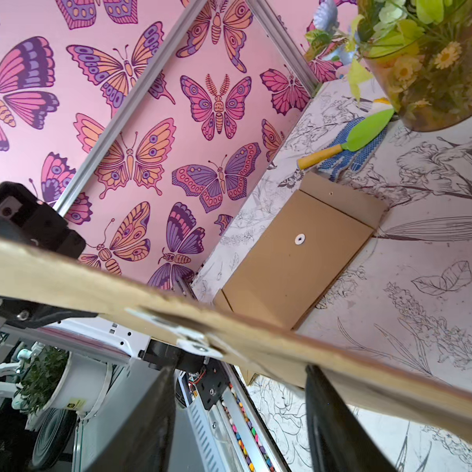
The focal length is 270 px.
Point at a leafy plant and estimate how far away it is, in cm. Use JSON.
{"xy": [41, 379], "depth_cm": 75.8}
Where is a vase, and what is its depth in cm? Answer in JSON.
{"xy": [440, 76], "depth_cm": 38.4}
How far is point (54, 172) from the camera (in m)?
0.652
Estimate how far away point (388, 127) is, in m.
0.532
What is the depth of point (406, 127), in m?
0.499
